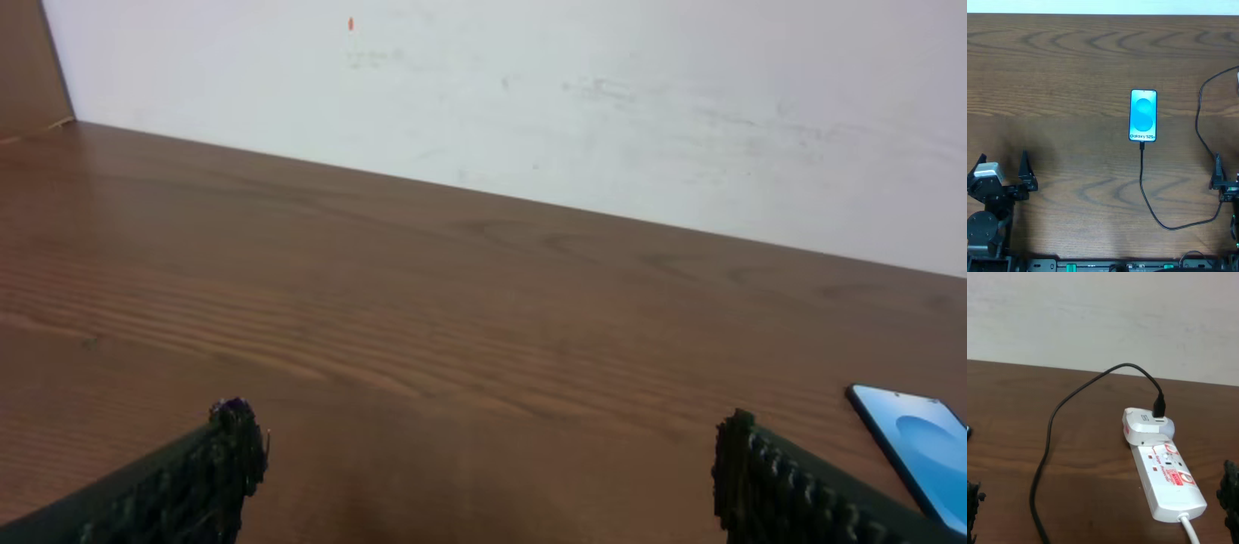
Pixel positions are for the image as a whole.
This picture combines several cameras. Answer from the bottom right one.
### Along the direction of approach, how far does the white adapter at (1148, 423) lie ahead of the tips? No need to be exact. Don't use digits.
Twenty-three centimetres

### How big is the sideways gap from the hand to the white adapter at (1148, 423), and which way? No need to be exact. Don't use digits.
Eight centimetres right

